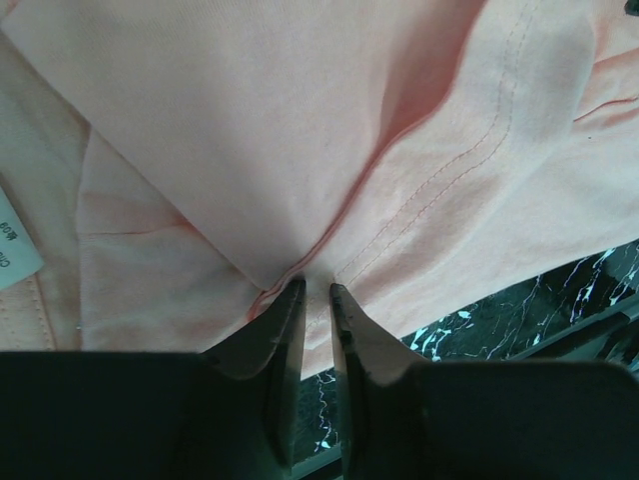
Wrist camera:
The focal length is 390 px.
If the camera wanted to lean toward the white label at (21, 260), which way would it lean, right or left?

Left.

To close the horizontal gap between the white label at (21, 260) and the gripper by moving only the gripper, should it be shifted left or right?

Left.

